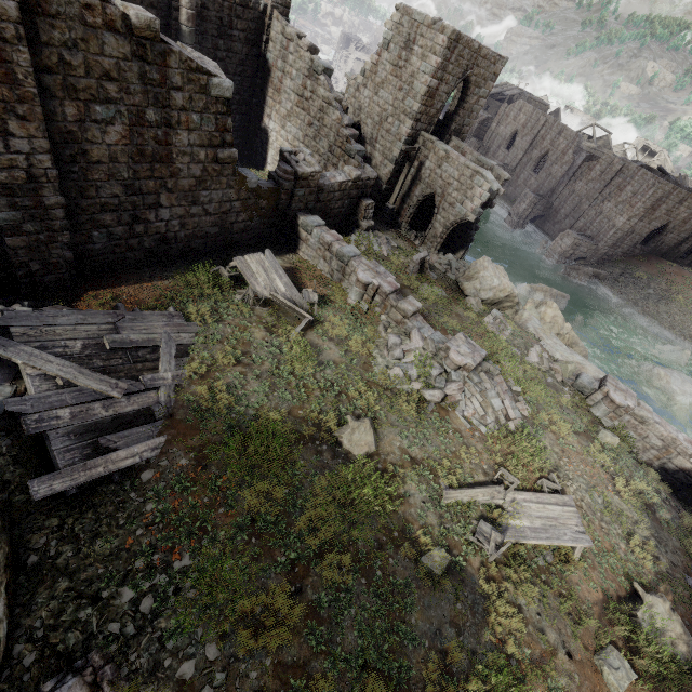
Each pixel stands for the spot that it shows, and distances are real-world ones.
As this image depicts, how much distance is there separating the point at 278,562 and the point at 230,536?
3.52 ft

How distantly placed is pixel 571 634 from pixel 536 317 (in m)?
15.7

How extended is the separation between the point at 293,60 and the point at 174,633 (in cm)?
2326

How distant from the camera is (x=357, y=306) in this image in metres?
14.2

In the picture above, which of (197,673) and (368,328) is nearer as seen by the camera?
(197,673)

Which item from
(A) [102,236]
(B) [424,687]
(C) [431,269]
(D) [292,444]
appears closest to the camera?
(B) [424,687]

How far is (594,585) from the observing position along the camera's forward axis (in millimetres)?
8438

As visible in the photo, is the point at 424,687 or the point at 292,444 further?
the point at 292,444

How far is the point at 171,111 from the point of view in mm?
9492

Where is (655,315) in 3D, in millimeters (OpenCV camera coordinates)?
(28510, -2836, 31844)

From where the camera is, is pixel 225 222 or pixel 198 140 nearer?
pixel 198 140

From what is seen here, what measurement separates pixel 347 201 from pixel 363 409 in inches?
476

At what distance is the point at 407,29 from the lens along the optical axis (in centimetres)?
1859

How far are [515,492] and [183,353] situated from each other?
10.1 meters

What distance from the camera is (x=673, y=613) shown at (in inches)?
322

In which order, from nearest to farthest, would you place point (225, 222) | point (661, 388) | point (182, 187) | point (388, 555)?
point (388, 555)
point (182, 187)
point (225, 222)
point (661, 388)

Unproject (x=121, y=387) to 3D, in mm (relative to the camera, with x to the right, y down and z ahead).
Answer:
(-5053, 938, 7793)

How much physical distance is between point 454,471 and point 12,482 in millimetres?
9870

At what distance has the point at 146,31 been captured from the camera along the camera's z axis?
26.1 feet

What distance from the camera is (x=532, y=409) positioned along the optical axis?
1277 centimetres

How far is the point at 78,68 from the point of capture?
7625 mm

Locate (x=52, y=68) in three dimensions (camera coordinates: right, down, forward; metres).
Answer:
(-6.23, -5.89, 7.35)

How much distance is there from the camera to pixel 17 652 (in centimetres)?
503
